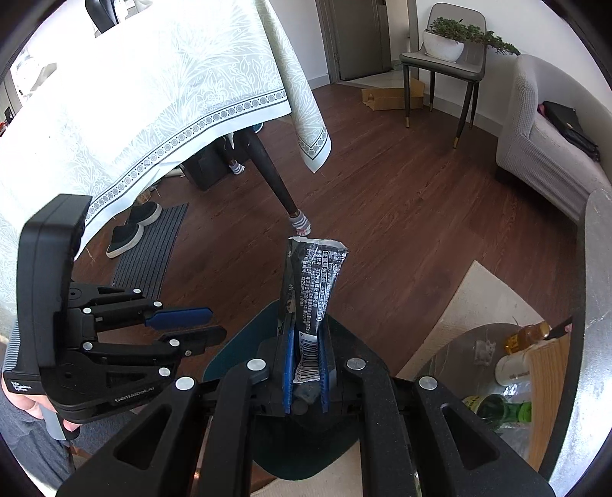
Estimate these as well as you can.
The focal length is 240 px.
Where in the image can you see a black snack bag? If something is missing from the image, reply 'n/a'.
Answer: x=312, y=283
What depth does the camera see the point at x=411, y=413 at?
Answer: I'd estimate 62 millimetres.
